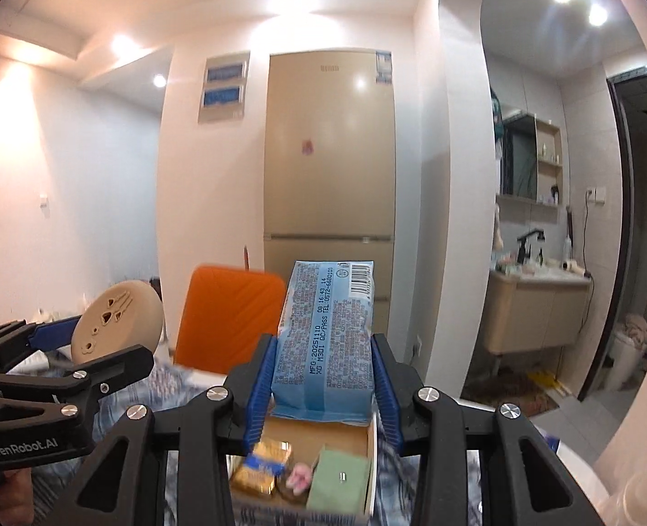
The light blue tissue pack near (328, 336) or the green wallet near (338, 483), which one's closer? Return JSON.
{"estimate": "light blue tissue pack"}
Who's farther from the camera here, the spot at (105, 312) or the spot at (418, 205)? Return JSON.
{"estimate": "spot at (418, 205)"}
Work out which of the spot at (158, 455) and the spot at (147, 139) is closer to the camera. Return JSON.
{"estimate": "spot at (158, 455)"}
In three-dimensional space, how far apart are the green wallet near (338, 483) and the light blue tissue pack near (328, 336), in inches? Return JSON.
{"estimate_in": 10.8}
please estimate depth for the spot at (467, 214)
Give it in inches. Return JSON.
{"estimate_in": 42.7}
